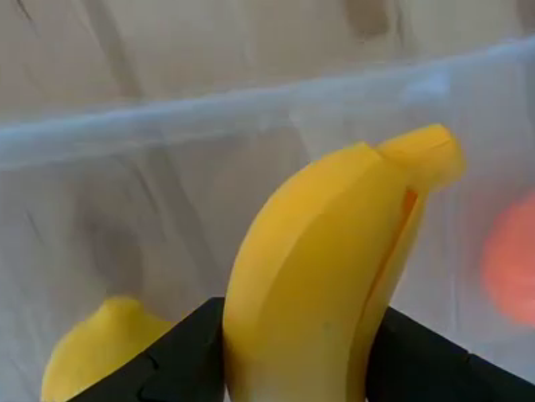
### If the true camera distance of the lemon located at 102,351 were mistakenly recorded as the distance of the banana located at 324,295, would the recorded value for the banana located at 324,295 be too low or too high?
Too high.

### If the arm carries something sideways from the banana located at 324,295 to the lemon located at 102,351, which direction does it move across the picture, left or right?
Left.

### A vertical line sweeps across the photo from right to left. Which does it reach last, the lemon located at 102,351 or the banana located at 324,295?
The lemon.

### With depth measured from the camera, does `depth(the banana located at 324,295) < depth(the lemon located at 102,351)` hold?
Yes.

